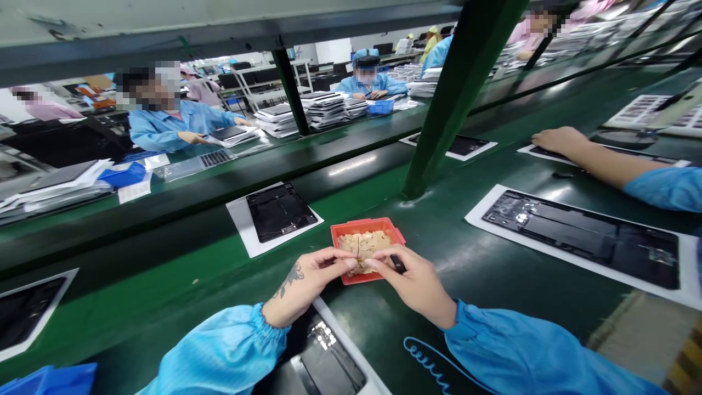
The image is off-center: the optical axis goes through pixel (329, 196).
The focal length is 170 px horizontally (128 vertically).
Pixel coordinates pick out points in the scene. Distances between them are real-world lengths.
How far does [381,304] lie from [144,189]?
1006 millimetres

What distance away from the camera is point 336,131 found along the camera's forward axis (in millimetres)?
993

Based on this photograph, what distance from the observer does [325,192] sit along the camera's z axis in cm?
54.9

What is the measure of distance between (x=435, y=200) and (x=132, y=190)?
3.752 feet

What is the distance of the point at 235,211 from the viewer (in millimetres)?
533

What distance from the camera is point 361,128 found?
1.038 m

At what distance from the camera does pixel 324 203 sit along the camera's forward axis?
51.0cm

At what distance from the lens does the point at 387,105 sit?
1.005m

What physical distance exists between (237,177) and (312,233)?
20.38 inches

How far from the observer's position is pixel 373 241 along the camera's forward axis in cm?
37.7

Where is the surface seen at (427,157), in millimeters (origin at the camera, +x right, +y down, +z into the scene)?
(191, -100, 338)

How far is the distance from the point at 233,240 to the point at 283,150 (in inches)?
24.30

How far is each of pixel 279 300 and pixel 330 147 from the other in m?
0.942

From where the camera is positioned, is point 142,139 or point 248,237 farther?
point 142,139

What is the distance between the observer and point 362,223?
1.189 ft

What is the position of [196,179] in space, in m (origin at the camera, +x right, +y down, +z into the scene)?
(-0.572, -0.094, 0.748)

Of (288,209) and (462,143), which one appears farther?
(462,143)

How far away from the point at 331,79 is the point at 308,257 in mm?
3706

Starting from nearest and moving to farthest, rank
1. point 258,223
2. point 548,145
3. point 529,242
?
point 529,242 → point 258,223 → point 548,145

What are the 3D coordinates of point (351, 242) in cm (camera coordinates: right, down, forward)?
(4.8, 13.4, 38.0)

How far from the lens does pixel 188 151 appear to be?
1.165m

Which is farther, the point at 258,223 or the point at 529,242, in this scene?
the point at 258,223

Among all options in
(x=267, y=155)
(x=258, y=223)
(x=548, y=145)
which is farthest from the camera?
(x=267, y=155)
